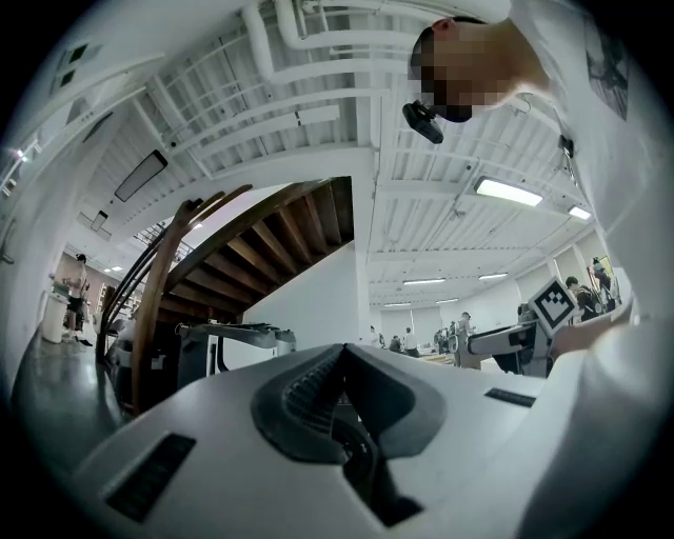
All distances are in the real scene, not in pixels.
dist the spot at (342, 332) to the spot at (364, 247): 1.28 m
the spot at (342, 332)/the spot at (364, 247) farther from lens: The spot at (364, 247)
foreground pick, the spot at (252, 277) vs the spot at (347, 240): The spot at (252, 277)
the spot at (419, 314)/the spot at (262, 283) farther from lens: The spot at (419, 314)
3D distance between the spot at (252, 277) and the spot at (262, 283): 0.26 m
